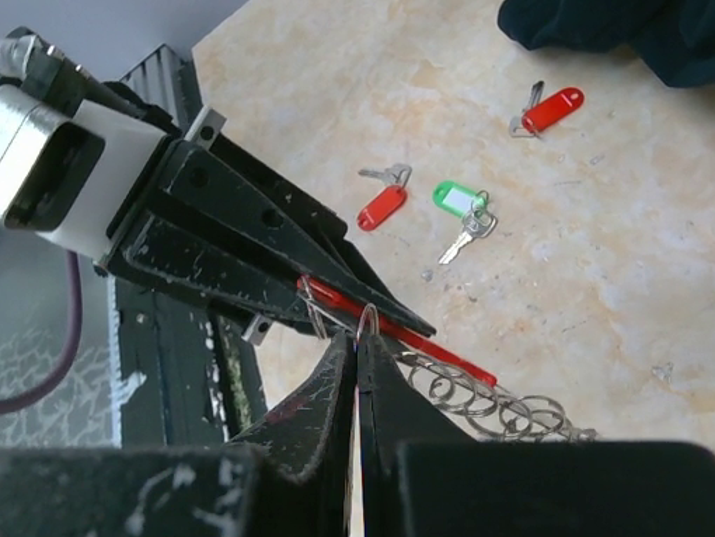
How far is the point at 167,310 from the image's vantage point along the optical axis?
54.8 cm

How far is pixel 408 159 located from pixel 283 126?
0.558 ft

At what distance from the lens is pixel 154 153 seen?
212mm

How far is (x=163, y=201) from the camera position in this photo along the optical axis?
0.705 feet

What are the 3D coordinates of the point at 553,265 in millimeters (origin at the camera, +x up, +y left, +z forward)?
(2, -132, 367)

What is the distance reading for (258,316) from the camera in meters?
0.279

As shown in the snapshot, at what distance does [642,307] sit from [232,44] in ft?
1.937

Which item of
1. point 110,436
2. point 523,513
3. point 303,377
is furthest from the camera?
point 110,436

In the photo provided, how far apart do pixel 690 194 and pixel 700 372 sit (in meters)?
0.114

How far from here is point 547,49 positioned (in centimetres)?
44.2

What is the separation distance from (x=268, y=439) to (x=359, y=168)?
0.433 metres

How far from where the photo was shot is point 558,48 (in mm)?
436

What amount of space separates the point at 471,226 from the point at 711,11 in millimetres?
193

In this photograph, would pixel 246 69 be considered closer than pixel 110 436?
No

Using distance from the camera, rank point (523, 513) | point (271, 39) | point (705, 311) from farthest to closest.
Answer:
point (271, 39) → point (705, 311) → point (523, 513)

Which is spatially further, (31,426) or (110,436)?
(31,426)

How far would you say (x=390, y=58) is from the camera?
0.535 m

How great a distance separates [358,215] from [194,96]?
0.376 m

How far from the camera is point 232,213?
218 millimetres

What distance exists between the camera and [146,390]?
0.513 metres

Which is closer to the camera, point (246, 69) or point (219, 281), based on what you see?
point (219, 281)

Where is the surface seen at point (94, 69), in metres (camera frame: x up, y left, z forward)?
(0.287, 0.379, 0.800)

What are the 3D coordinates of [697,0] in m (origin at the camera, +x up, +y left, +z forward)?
(0.152, -0.193, 0.303)
